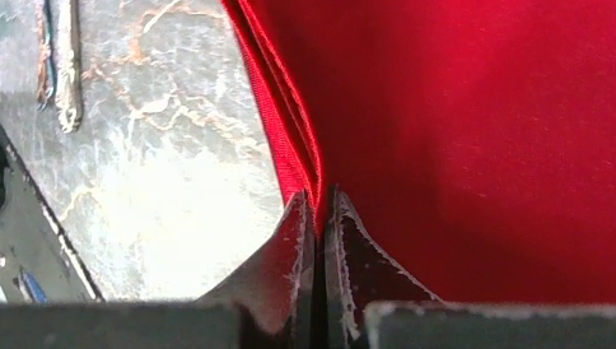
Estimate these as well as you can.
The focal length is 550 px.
The distance from the camera to point 162,181 is 0.234 meters.
distance from point 50,33 to point 122,158 is roughly 0.103 meters
Point 474,163 has a depth from the camera of 0.122 meters.
The nearer to the camera, of point 540,68 and point 122,158, is point 540,68.
Comparing how far point 50,33 and point 24,298 are from the camera, the nearer is point 50,33.
In this image, the depth of point 209,218 is roughly 0.210 meters.
